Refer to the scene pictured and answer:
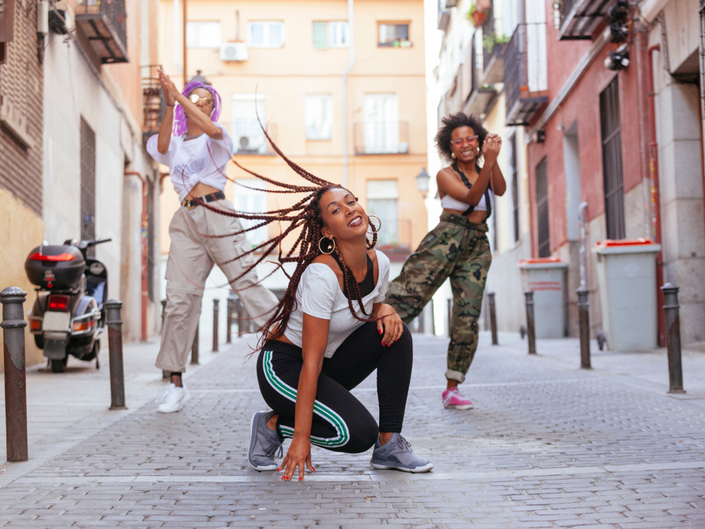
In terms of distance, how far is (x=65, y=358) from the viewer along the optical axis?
26.7ft

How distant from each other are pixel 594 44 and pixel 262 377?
11073mm

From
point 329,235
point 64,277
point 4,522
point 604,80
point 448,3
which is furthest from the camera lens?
point 448,3

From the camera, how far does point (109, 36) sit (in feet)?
40.5

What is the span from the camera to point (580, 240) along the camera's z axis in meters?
14.4

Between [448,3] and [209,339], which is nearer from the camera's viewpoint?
[209,339]

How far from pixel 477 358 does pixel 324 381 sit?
643cm

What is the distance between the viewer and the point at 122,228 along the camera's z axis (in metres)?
15.9

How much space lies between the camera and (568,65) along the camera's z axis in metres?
15.4

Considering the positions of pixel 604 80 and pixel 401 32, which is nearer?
pixel 604 80

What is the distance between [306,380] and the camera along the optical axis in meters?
3.42

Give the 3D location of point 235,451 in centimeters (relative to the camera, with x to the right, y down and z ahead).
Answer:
(-57, 90, 425)

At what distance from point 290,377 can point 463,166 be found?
2.65 metres

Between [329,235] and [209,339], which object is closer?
[329,235]

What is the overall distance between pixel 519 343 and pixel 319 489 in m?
10.8

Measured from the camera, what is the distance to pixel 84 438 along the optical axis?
4.64 meters

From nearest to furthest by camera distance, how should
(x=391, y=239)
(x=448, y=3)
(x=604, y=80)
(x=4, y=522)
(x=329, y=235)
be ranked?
(x=4, y=522), (x=329, y=235), (x=604, y=80), (x=448, y=3), (x=391, y=239)

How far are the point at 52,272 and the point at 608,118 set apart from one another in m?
8.76

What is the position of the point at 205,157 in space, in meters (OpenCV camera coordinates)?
(-0.95, -0.69, 5.70)

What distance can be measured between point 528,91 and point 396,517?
14934 millimetres

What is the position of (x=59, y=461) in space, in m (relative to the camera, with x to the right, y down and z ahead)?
(-1.34, 0.90, 4.01)

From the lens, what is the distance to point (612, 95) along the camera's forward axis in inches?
506

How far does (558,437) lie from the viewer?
4.44 meters
